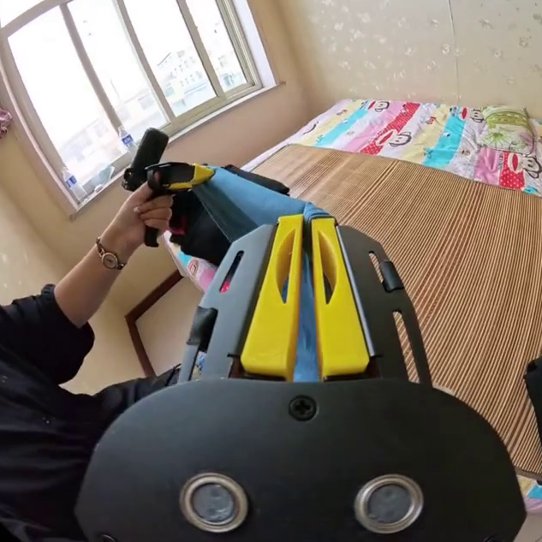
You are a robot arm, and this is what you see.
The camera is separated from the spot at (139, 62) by 51.2 in.
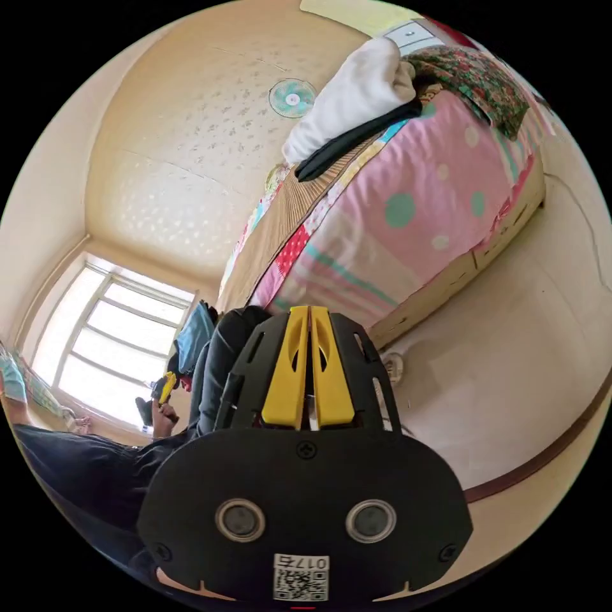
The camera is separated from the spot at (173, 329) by 87.5 in.
